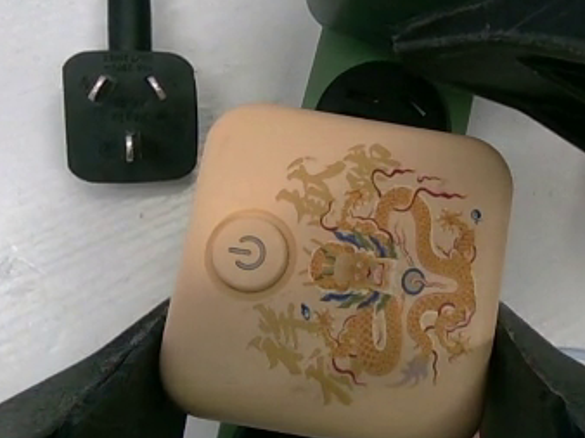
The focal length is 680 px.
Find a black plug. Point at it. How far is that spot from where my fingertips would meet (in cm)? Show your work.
Where the fingertips would meet: at (337, 307), depth: about 14.8 cm
Black plug: at (130, 96), depth: about 17.5 cm
Forward = object depth - fingertip depth = 17.5 - 14.8 = 2.7 cm
Right of the fingertips: about -5.5 cm
Down from the fingertips: about -5.0 cm
Total distance = sqrt(forward^2 + right^2 + down^2) = sqrt(2.7^2 + (-5.5)^2 + (-5.0)^2) = 7.9 cm
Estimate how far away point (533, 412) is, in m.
0.096
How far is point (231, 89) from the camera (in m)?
0.205
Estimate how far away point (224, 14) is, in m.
0.208
